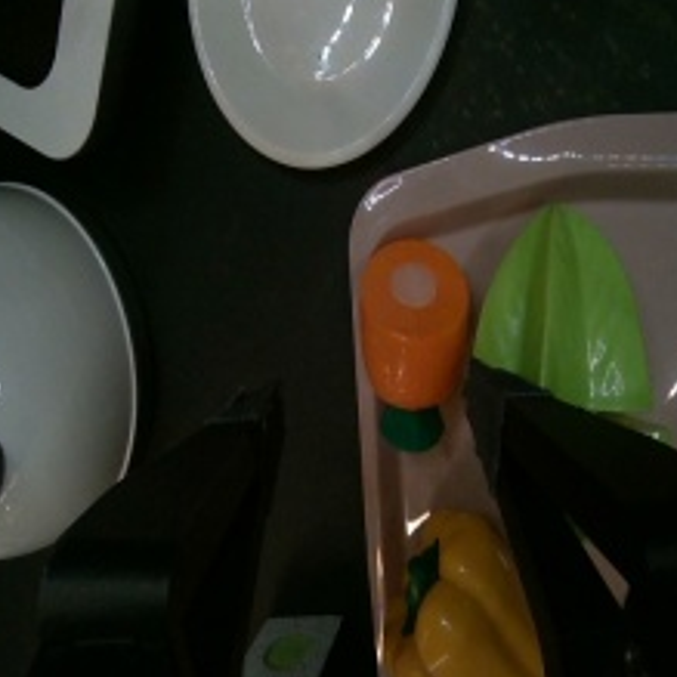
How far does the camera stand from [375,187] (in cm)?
16.8

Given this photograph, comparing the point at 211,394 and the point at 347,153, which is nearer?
the point at 347,153

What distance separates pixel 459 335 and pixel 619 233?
0.057m

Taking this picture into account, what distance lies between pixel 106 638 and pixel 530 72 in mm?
160

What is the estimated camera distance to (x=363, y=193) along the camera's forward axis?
17.6cm

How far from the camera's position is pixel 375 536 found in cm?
18.1

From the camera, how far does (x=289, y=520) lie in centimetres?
20.1

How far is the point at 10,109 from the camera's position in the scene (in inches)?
7.75

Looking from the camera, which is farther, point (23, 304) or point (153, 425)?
point (153, 425)

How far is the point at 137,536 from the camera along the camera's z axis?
76mm

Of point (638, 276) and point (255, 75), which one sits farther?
point (255, 75)

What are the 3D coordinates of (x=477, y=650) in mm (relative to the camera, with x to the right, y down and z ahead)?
(41, 69, 142)

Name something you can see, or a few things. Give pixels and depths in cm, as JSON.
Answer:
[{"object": "tray", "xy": [666, 177], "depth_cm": 14.0}, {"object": "carrot", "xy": [418, 326], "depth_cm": 14.9}]

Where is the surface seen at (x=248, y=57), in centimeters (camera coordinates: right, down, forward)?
(-3.3, -7.8, 17.9)

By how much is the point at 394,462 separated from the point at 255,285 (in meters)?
0.075

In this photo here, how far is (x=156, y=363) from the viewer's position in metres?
0.214

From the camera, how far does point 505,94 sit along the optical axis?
0.515 ft

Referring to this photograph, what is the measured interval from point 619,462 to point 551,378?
4.8cm
